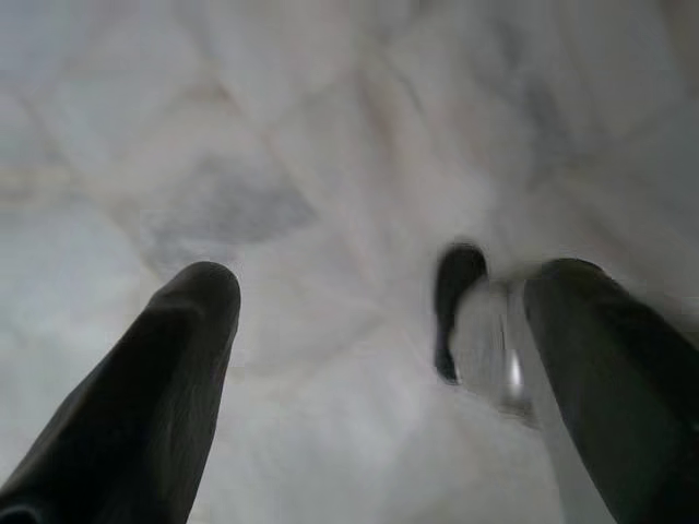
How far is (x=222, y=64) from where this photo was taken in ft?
1.866

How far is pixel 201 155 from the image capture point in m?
0.581

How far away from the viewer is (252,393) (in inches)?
23.91

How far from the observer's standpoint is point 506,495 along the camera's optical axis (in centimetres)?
59.2

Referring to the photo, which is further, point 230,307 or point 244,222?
point 244,222

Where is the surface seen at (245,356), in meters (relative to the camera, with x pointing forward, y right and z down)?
(0.604, -0.147, 0.130)

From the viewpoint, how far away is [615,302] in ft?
0.250

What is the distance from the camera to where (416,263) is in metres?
0.578

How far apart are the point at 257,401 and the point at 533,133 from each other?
0.504m

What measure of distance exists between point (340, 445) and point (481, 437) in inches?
7.44

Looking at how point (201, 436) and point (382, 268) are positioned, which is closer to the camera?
point (201, 436)

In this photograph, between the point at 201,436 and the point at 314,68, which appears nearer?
the point at 201,436

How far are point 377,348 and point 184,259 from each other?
28.5 cm

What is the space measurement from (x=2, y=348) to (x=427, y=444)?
0.602 meters

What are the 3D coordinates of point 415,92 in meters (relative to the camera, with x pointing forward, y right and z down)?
(0.560, 0.078, -0.213)

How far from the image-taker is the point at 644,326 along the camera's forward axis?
70 millimetres

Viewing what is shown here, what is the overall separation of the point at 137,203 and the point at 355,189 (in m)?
0.292

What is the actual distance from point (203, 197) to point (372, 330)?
11.18 inches

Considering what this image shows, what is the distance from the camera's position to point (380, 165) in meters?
0.571

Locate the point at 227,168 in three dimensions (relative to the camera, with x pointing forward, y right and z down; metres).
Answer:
(0.581, -0.164, -0.121)

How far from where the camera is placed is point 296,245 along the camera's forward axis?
1.923 ft
